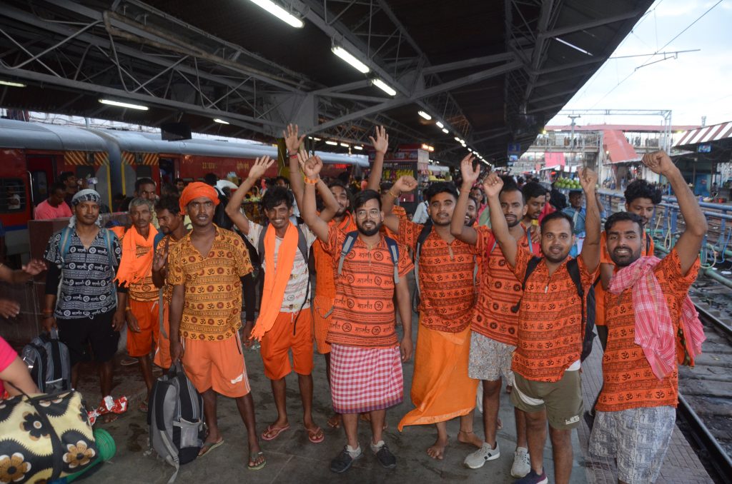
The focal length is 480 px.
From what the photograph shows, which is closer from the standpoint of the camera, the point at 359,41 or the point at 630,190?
the point at 630,190

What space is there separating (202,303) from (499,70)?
7.76 m

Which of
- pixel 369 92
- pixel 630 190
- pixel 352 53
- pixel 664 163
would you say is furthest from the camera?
pixel 369 92

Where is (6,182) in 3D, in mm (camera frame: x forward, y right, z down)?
(9289, -6988, -1159)

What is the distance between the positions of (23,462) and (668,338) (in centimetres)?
279

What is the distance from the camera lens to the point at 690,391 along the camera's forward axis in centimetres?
509

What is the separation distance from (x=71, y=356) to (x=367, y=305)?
235 centimetres

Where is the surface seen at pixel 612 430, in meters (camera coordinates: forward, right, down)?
(2.62, 1.35, 1.03)

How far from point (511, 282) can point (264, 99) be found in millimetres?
10361

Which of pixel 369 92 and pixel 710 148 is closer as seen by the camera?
pixel 369 92

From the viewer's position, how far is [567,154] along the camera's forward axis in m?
73.1

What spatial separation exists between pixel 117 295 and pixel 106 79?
315 inches

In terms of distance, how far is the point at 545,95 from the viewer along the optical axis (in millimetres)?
13367

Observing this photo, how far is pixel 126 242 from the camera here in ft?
12.9

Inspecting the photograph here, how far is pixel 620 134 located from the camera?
37.4 m

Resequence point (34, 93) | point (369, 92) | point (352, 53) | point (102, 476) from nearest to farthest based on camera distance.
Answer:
1. point (102, 476)
2. point (352, 53)
3. point (34, 93)
4. point (369, 92)

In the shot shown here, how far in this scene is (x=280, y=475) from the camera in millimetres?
3184

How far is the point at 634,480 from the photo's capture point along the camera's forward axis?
2.50m

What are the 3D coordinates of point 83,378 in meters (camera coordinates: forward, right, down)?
(4.67, -2.75, 1.34)

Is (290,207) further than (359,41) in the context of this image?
No

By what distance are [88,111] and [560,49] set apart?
1130 cm

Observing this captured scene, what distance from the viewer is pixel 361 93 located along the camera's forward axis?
12.9m

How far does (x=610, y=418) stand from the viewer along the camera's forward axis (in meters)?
2.62
